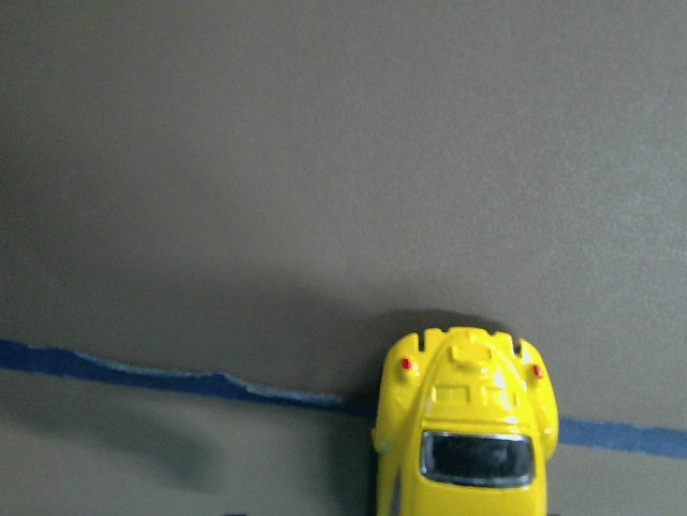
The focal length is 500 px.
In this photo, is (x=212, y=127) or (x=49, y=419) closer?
(x=212, y=127)

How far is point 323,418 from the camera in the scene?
0.499 feet

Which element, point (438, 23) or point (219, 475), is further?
point (219, 475)

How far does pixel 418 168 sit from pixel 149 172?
7.0cm

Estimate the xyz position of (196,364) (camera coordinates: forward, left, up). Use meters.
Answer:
(0.148, 0.044, -0.032)

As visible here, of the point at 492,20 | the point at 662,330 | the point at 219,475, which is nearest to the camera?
the point at 492,20

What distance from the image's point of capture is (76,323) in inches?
5.75

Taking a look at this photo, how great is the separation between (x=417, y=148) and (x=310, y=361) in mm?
68

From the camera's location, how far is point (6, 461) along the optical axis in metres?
0.163

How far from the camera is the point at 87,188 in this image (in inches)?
5.25

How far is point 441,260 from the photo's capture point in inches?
5.29

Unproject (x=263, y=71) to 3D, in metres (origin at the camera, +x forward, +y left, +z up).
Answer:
(0.122, 0.020, 0.045)

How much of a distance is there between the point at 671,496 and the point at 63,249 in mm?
197

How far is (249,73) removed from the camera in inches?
4.81

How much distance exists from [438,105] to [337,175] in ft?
0.100

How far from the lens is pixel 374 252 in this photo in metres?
0.135

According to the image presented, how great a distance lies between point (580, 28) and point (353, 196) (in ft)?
0.217

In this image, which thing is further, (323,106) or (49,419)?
(49,419)

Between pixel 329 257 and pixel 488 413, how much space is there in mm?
56

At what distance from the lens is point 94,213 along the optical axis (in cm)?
13.5

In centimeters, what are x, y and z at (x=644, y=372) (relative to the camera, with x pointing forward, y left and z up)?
(14.2, -8.6, -3.3)

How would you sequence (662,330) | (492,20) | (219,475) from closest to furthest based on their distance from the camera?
1. (492,20)
2. (662,330)
3. (219,475)

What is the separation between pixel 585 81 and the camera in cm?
11.9
